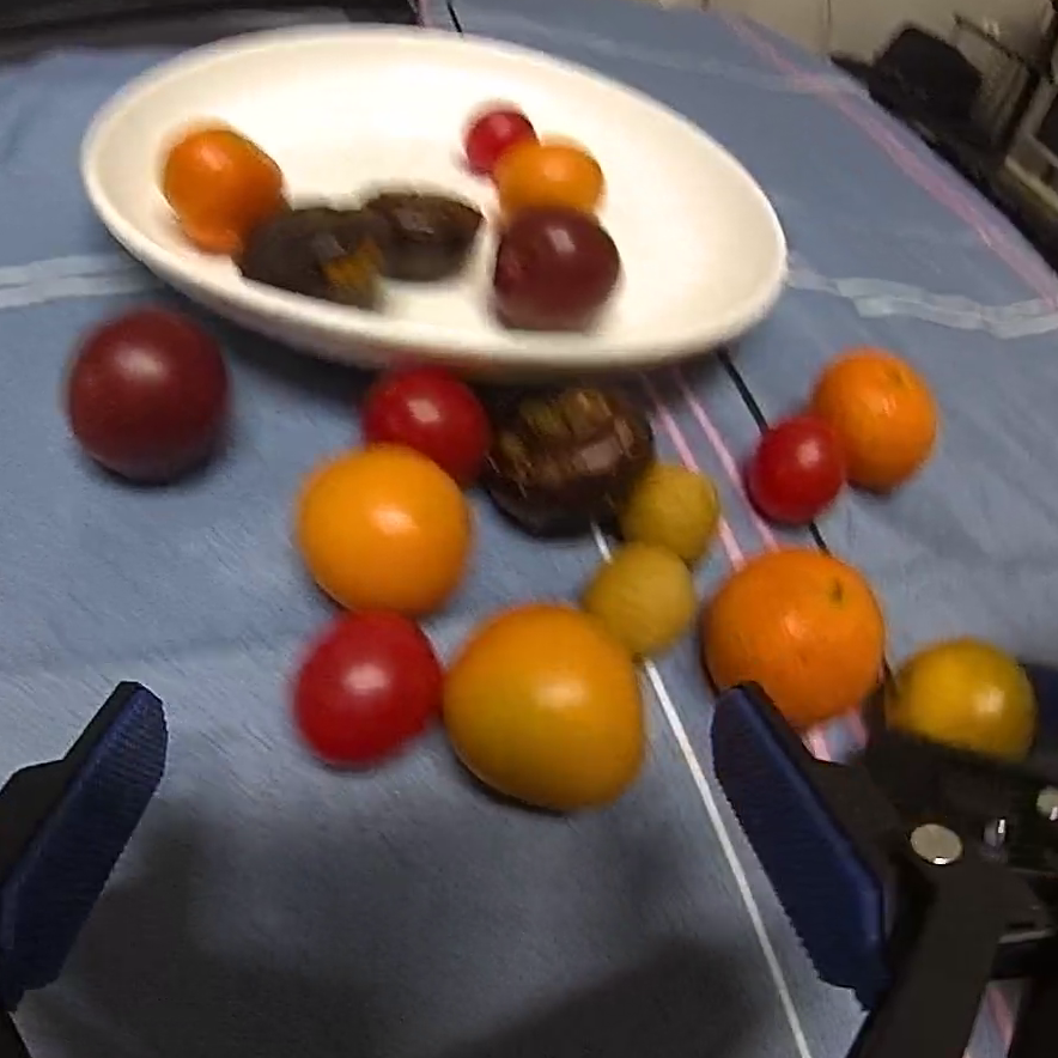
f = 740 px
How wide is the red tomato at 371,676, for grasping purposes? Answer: Around 2.9 centimeters
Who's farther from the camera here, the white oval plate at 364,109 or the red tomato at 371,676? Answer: The white oval plate
